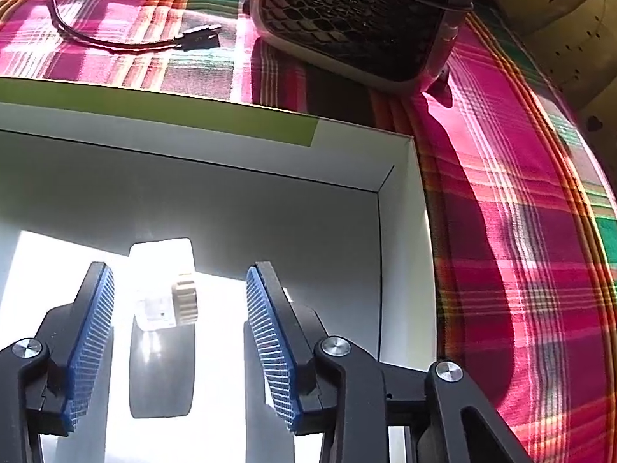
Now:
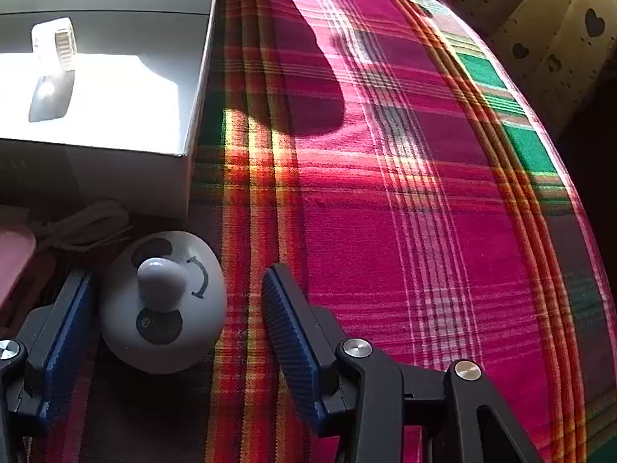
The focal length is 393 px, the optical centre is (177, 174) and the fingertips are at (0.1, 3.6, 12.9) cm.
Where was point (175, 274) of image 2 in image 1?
out of view
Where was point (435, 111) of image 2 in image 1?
[582, 338]
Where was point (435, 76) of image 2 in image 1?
[583, 271]
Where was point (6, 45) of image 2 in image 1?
[68, 218]
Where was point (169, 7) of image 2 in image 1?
[321, 176]
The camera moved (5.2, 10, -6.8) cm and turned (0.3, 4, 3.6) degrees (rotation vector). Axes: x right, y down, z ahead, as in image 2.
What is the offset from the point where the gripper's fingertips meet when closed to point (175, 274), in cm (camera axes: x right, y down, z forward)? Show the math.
Match in image 1: out of view, so can't triangulate
Estimated depth ≈ 9.9 cm
Right of the camera = (x − centre x) × depth / focal length = (175 − 177) × 9.9 / 393 = -0.1 cm
Down from the camera = (y − centre y) × depth / focal length = (274 − 174) × 9.9 / 393 = 2.5 cm
From the fingertips = (right, down, depth) − fingertips = (-0.1, 2.5, 9.9) − (0.1, 3.6, 12.9) = (-0.2, -1.1, -3.0) cm
Between the fingers? maybe
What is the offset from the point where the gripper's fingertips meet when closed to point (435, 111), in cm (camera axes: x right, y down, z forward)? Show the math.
Match in image 1: (582, 338)
Lens distortion: too large to triangulate
Estimated depth ≈ 18.0 cm
Right of the camera ≈ 14.2 cm
Down from the camera ≈ -3.4 cm
From the fingertips = (right, down, depth) − fingertips = (14.2, -3.4, 18.0) − (0.1, 3.6, 12.9) = (14.1, -7.0, 5.1) cm
Between the fingers? no
